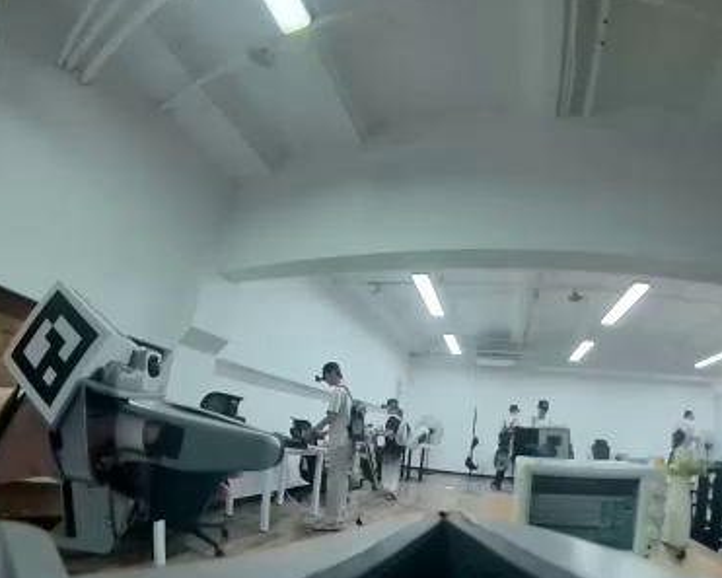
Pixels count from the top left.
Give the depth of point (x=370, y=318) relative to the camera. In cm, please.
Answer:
~532.5 centimetres
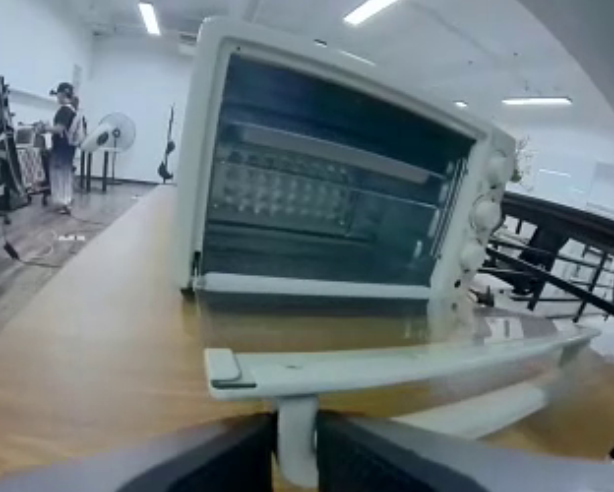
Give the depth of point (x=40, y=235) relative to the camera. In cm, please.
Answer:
~220.9 centimetres
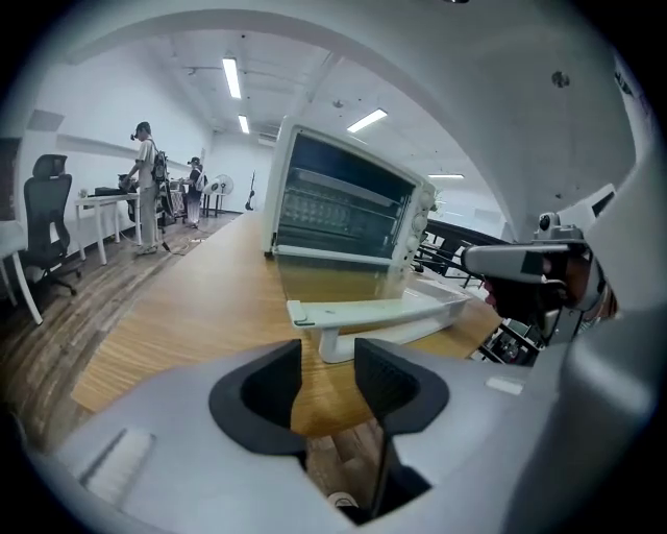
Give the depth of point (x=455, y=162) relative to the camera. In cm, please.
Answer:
~340.5 centimetres
